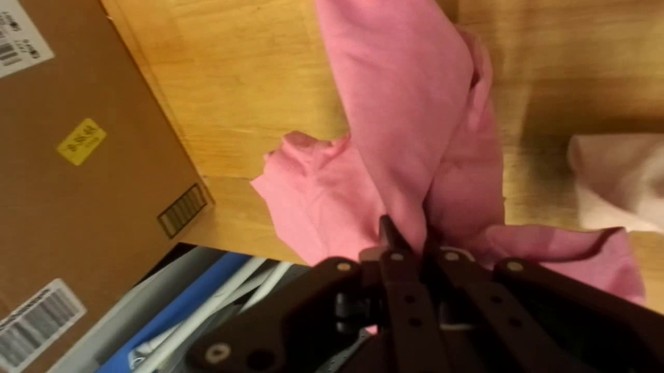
measured depth of the brown cardboard box at 98,197:
405 millimeters
the surface at 83,176–the surface at 422,159 distance:
366 millimeters
